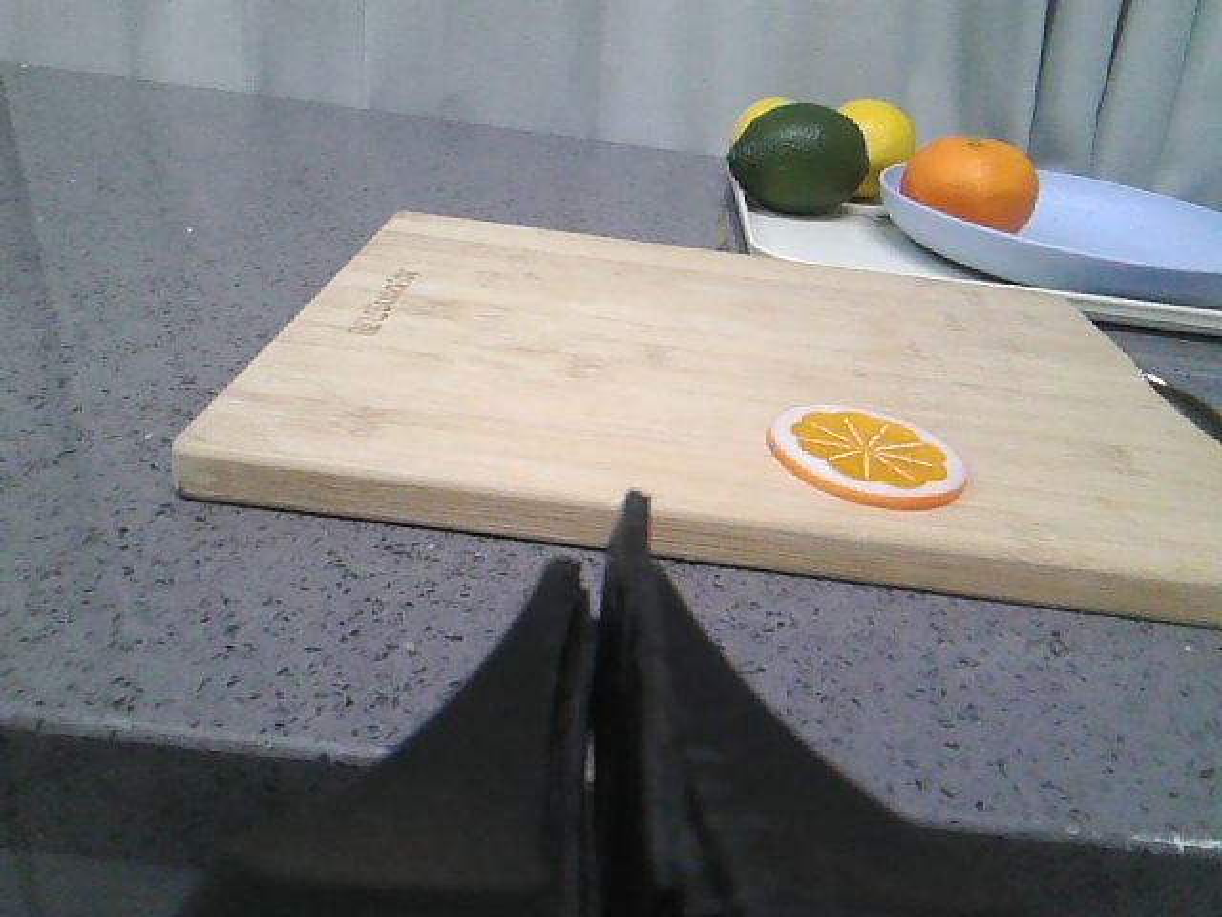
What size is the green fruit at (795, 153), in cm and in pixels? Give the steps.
Actual size ≈ 7.8 cm
Opposite edges: (752, 120), (850, 196)
Apparent size = √((850 - 752)² + (196 - 120)²) = 124 px
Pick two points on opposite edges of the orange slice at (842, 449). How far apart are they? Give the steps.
Actual size ≈ 5.8 cm
Opposite edges: (771, 428), (965, 486)
Apparent size = √((965 - 771)² + (486 - 428)²) = 202 px
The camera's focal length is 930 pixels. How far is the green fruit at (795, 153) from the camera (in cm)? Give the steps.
Depth = focal length · actual size / apparent size = 930 · 7.8 / 124 = 58.5 cm
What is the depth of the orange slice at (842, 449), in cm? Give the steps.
Depth = focal length · actual size / apparent size = 930 · 5.8 / 202 = 26.7 cm
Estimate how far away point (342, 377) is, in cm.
29.6
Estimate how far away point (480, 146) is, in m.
0.694
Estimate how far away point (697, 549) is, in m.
0.254
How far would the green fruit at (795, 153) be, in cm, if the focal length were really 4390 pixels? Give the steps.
Depth = focal length · actual size / apparent size = 4390 · 7.8 / 124 = 276.1 cm
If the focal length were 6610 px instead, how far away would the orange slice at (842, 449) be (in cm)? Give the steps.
Depth = focal length · actual size / apparent size = 6610 · 5.8 / 202 = 189.8 cm
